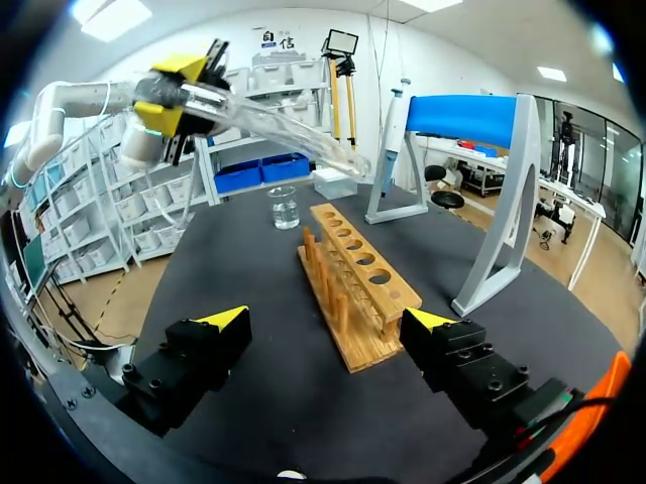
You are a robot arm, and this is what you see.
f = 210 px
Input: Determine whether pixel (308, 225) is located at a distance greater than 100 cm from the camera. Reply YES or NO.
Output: NO
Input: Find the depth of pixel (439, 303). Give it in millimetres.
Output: 247 mm
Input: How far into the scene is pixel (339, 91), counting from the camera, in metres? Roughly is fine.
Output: 2.00 m
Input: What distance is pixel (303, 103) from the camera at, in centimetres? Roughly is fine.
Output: 148 cm
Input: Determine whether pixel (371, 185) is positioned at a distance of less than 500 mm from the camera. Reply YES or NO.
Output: NO
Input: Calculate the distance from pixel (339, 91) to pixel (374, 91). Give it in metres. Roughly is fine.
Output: 0.49 m
